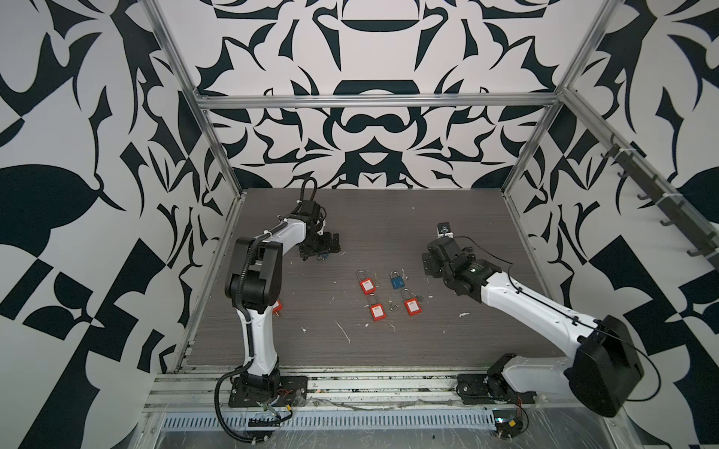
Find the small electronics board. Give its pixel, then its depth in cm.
(505, 421), 72.2 cm
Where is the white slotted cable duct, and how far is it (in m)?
(442, 418), 0.718 m
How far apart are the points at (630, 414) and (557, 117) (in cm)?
89.2
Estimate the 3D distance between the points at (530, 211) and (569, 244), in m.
0.25
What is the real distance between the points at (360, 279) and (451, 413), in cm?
44.2
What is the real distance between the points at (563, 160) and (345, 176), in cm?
79.6
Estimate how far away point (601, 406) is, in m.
0.42
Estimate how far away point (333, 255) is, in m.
1.03
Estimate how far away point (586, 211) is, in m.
0.85
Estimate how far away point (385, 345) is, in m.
0.84
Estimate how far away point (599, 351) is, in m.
0.41
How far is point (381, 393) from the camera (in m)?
0.76
